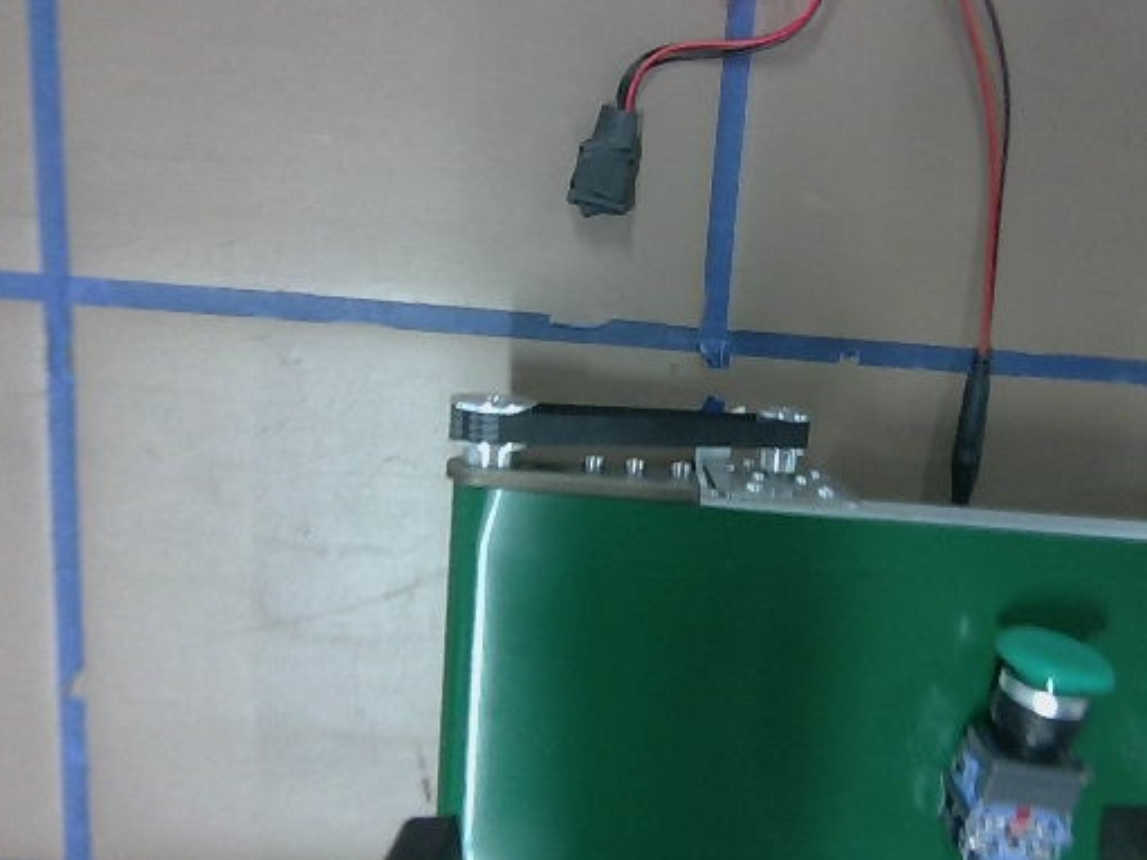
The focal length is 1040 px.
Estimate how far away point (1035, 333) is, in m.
0.409
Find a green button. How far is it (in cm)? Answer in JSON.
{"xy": [1047, 659], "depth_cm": 34.3}
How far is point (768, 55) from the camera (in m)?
0.379
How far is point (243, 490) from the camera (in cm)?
39.5
